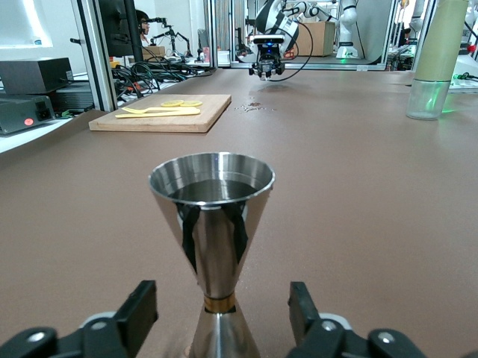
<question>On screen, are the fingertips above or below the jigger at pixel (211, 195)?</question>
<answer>below</answer>
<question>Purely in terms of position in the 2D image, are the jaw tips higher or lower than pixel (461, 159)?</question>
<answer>lower</answer>
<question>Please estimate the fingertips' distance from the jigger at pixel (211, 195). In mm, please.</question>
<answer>roughly 67 millimetres</answer>
